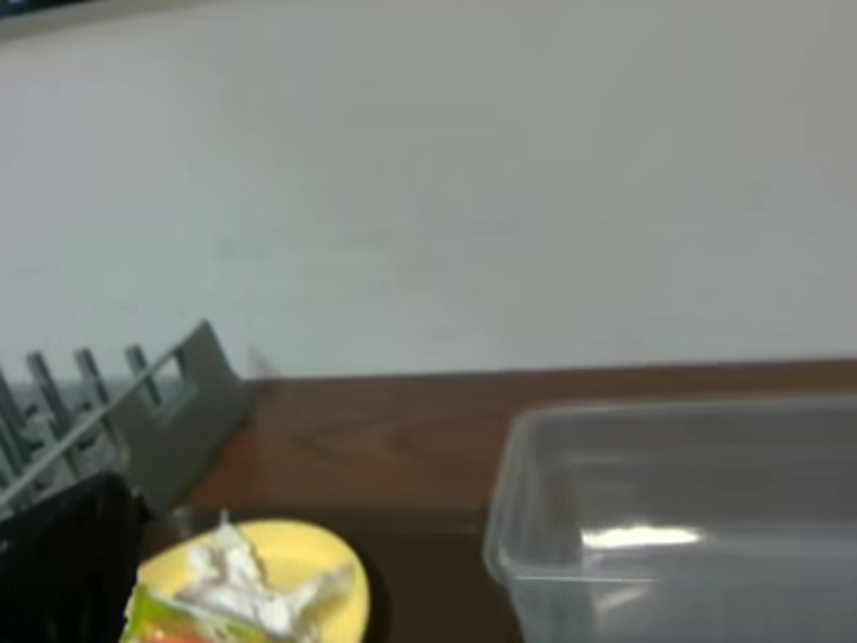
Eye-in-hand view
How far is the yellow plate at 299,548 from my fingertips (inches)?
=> 17.0 in.
